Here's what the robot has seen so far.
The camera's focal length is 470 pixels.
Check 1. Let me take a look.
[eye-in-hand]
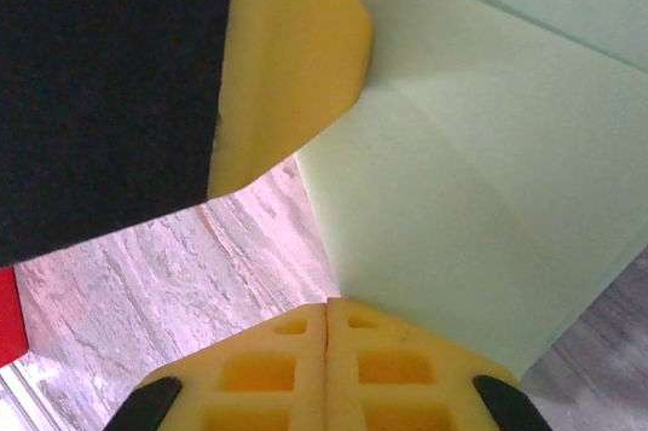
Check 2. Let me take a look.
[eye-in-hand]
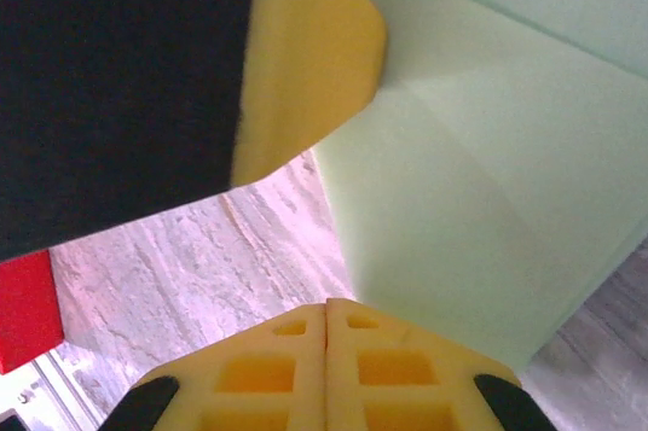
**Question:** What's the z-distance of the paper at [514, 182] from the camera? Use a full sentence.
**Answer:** The paper at [514, 182] appears at a camera distance of 8.0 centimeters.

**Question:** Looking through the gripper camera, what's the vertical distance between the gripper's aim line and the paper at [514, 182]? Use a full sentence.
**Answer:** The TCP, moving up or down in the tool frame to center on the paper at [514, 182], needs to go 3.2 centimeters up.

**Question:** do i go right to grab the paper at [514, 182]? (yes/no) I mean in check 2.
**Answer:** yes

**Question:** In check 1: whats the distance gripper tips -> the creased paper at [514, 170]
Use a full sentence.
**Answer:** The straight-line distance between the gripper tips and the creased paper at [514, 170] is 4.7 centimeters.

